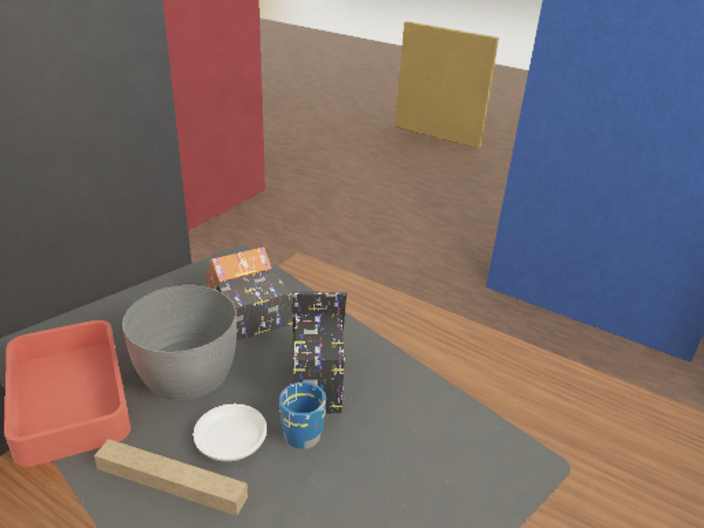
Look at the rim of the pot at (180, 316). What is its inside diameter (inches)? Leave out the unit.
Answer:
5.4
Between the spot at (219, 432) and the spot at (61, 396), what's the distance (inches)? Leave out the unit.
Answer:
8.4
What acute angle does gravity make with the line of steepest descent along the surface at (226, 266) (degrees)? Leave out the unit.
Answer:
52
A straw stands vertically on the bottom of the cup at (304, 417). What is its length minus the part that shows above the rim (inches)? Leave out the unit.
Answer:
2.3
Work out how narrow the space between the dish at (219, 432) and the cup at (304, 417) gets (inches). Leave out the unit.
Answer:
0.7
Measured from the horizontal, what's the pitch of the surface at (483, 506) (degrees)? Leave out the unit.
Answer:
0
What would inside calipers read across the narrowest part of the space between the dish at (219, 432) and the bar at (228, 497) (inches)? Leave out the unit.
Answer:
0.9
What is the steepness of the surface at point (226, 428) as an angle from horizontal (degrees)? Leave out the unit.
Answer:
0
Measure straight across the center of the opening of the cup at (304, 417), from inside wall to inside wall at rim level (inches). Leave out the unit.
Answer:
1.9
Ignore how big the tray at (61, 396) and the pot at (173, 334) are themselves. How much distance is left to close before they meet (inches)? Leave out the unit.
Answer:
0.6
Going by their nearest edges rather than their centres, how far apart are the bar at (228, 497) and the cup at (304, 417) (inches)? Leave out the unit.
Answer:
3.1
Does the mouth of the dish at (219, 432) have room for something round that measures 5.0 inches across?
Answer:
No
